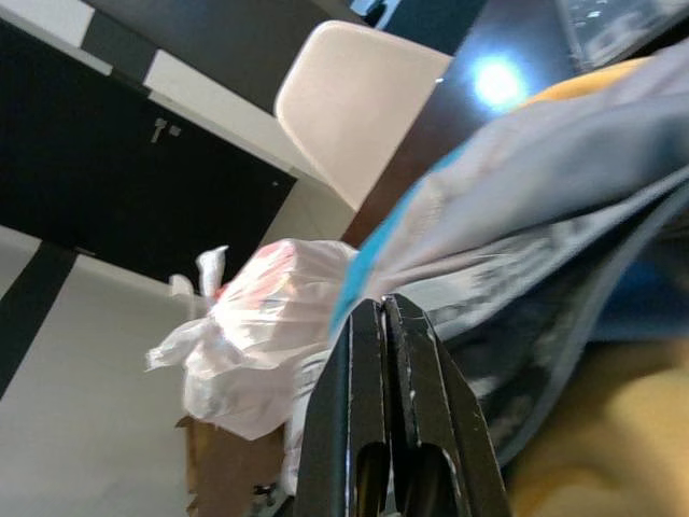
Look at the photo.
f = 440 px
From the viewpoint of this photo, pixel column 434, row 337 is 9 cm away.
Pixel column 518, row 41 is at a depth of 40 cm.
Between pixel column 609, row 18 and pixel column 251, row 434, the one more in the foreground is pixel column 609, row 18.
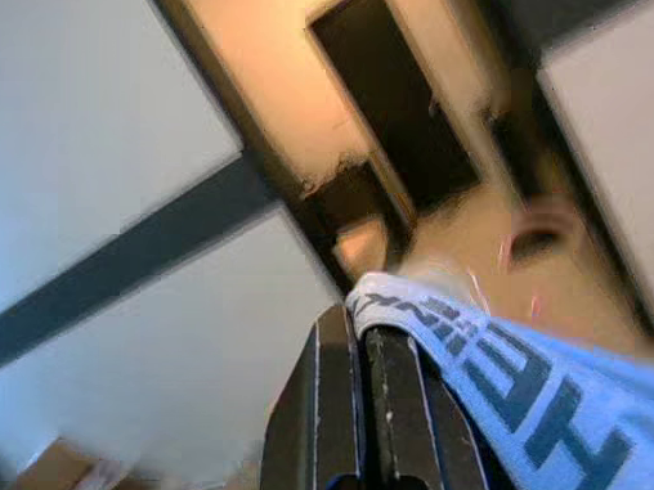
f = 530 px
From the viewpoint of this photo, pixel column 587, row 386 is 9 cm away.
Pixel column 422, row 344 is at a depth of 9 cm.
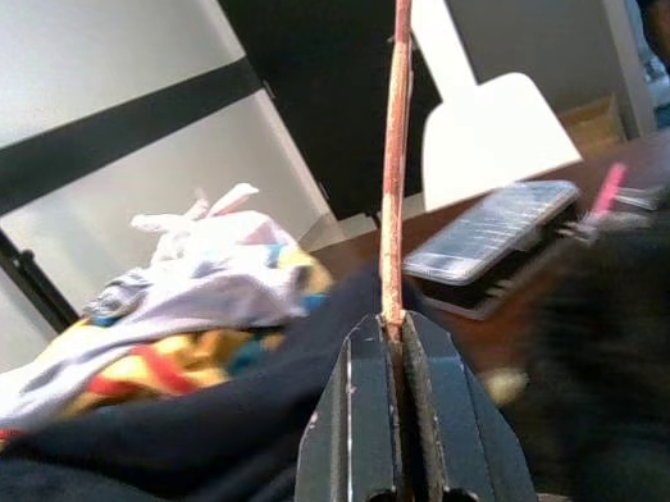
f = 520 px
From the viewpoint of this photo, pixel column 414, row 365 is 9 cm away.
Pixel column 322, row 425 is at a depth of 8 cm.
